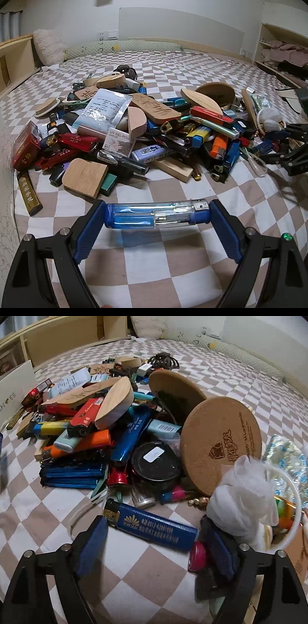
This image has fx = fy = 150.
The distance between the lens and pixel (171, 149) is 0.184 metres.
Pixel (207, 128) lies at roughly 0.203 metres from the camera.
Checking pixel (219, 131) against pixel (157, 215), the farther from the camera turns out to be pixel (219, 131).
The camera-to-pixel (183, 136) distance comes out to 0.196 metres.
